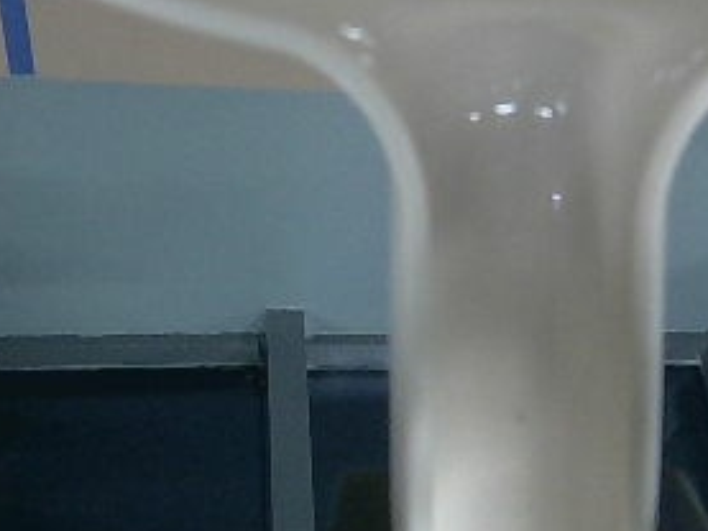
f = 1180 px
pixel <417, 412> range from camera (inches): 5.5
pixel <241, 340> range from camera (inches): 77.0
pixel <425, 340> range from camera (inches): 5.5
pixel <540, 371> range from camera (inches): 5.3
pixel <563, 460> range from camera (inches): 5.3
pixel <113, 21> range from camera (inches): 17.5
